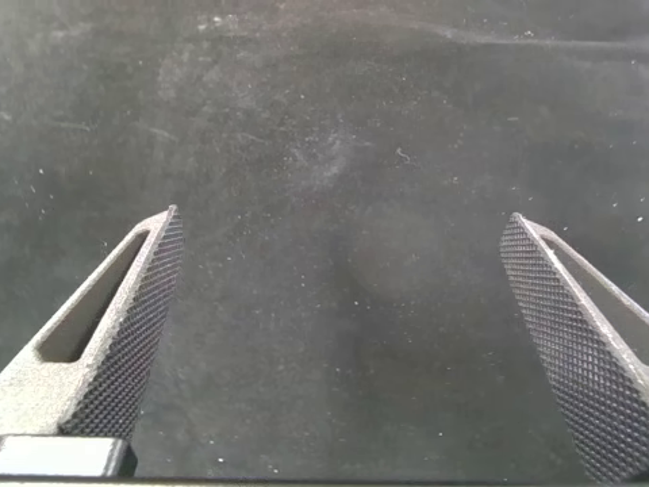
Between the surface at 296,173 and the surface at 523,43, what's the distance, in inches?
My estimate is 7.7 in.
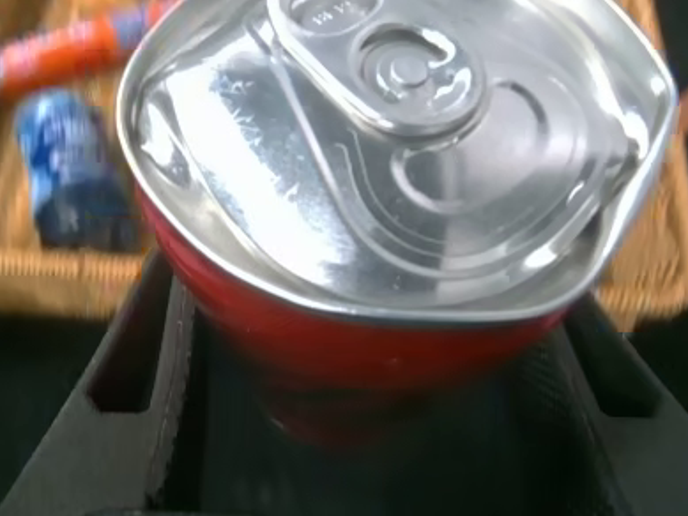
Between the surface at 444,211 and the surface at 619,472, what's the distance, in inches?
My estimate is 1.8 in.
